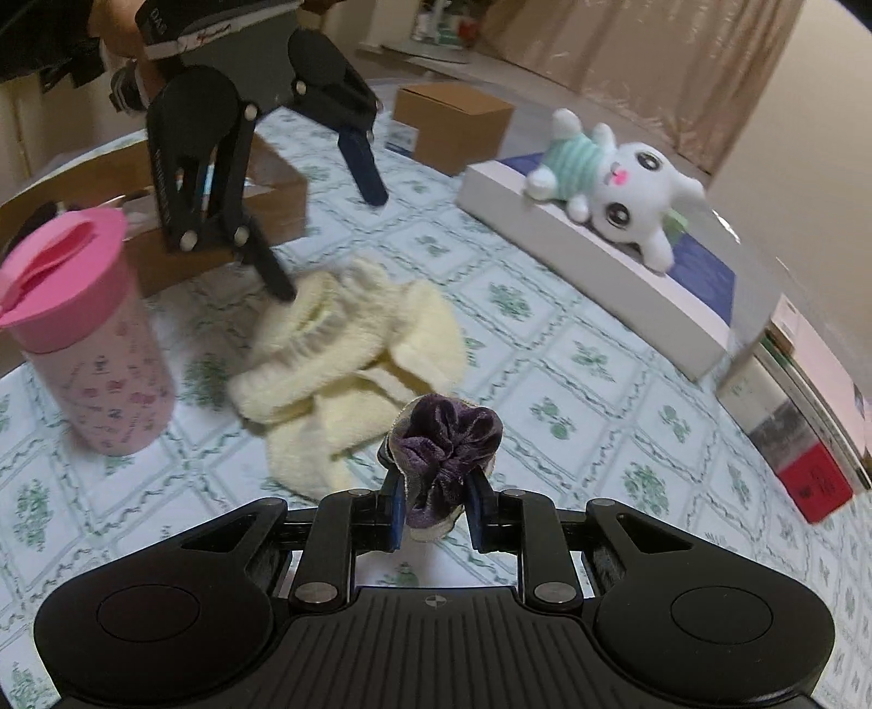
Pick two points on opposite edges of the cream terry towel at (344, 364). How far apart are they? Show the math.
Real size ≈ 15.3 cm
Opposite edges: (266, 442), (428, 281)
Size in pixels = √((428 - 266)² + (442 - 281)²) = 228 px
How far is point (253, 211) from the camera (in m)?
0.31
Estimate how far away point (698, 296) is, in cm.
38.9
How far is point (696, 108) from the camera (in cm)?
121.3
